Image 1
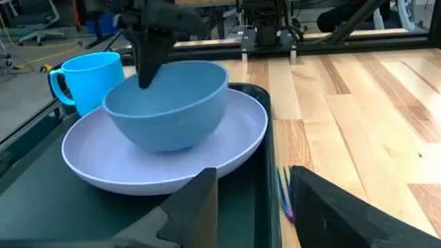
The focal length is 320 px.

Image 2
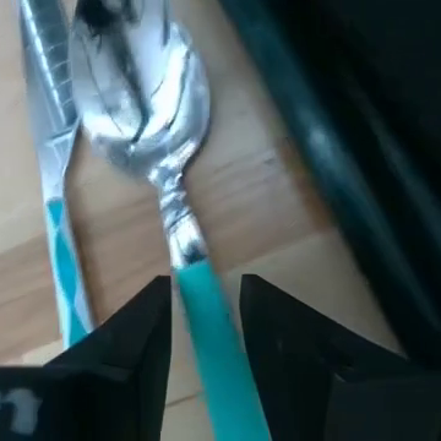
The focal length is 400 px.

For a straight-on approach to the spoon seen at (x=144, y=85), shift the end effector 1.8 centimeters left and 5.4 centimeters up.
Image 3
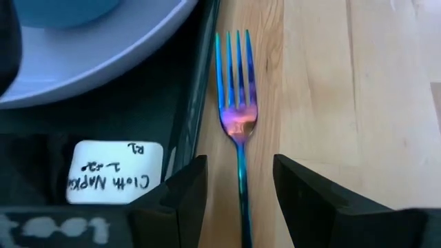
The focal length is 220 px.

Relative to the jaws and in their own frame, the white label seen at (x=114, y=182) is 6.4 centimeters left, 1.0 centimeters down and 0.1 centimeters back.
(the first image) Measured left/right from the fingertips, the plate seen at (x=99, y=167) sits 16.5 centimeters left.
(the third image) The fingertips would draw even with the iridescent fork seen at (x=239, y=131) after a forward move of 2.6 centimeters.
